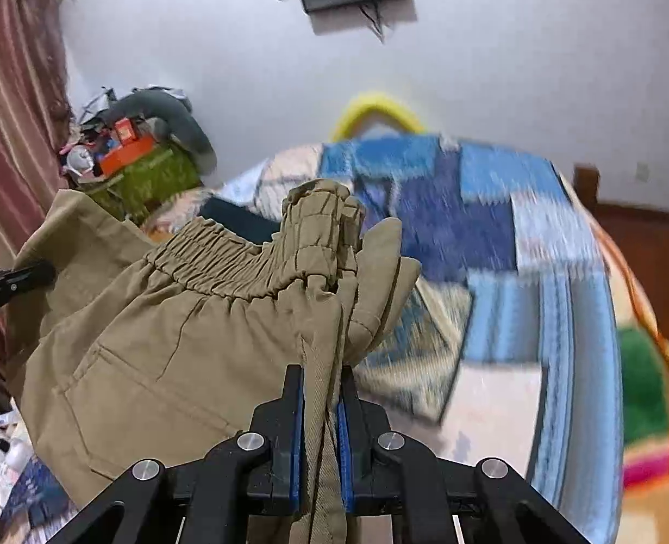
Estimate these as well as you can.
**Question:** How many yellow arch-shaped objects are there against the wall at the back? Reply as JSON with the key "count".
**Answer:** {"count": 1}

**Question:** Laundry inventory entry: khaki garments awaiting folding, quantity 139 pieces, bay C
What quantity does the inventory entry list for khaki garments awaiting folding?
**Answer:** 139 pieces

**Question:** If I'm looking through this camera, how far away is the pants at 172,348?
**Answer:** 15.6 centimetres

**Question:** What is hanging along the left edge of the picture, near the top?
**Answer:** A reddish-pink curtain

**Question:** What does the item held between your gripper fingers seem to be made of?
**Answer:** It seems to be made of woven fabric, like cotton.

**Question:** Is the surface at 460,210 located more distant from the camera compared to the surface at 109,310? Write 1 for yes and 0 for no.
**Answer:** 1

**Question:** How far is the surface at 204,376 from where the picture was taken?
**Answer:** 14.2 centimetres

